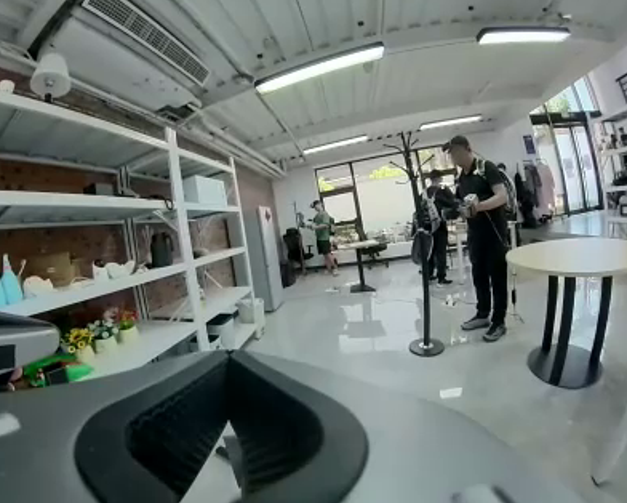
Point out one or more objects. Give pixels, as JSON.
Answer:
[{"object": "shelves", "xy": [42, 213]}]

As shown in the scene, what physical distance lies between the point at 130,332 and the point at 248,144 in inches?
153.28

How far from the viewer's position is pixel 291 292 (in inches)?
165.02

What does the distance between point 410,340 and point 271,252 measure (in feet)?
6.597

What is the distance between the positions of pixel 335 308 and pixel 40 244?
3073 mm

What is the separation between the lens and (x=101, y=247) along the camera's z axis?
1235mm

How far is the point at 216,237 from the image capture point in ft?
9.544

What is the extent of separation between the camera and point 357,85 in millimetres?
2871

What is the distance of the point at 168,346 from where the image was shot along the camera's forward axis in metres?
1.090

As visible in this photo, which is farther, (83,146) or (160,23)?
(160,23)

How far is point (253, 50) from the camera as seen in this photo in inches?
69.95

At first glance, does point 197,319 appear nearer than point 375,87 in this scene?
Yes

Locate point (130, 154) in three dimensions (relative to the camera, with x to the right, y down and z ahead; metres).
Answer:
(-1.183, -0.670, 1.214)

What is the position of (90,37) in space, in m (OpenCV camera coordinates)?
(-1.173, -1.296, 0.693)

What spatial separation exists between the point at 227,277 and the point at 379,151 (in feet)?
14.125

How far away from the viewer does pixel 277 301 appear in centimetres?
331.8

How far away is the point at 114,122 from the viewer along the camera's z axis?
1394 mm

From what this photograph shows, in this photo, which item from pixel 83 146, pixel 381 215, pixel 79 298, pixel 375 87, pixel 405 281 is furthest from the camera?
pixel 381 215
